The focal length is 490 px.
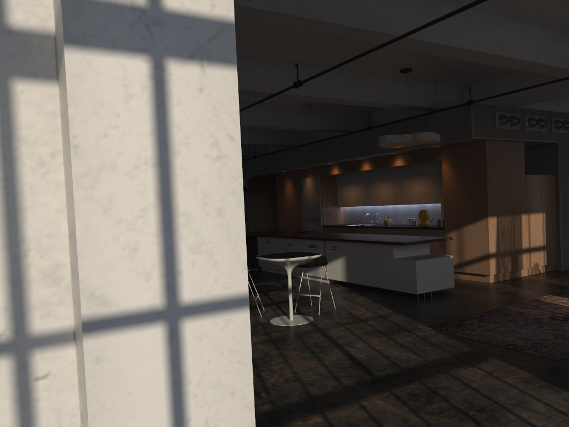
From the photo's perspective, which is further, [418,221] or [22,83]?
[418,221]

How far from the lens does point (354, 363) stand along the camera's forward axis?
5047mm

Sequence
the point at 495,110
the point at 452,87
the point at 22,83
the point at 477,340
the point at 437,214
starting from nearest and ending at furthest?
1. the point at 22,83
2. the point at 477,340
3. the point at 495,110
4. the point at 452,87
5. the point at 437,214

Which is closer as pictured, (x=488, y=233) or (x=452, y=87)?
(x=488, y=233)

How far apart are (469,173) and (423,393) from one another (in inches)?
247

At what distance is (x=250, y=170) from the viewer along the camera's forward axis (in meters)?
16.5

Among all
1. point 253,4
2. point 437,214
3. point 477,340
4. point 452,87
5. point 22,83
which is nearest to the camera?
point 22,83

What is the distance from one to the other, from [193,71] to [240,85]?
665cm

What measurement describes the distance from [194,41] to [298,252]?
6201 millimetres

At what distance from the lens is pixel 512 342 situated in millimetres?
5489

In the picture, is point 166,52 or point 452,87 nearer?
point 166,52

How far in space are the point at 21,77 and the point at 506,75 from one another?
9.72 meters

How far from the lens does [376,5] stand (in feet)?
17.3

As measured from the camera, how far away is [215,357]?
4.07 ft

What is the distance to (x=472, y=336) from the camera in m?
5.81

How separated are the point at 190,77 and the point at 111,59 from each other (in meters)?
0.18

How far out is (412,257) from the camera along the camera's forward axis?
854 cm

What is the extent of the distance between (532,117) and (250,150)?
9.89 metres

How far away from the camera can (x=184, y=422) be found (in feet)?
3.93

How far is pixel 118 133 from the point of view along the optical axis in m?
1.11

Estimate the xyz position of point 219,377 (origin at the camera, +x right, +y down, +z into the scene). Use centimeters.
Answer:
(-22, 39, 125)

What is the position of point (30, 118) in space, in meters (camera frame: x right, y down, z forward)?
(-0.63, -0.24, 1.13)

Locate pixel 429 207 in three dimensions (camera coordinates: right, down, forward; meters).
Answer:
(2.90, -0.39, 11.55)
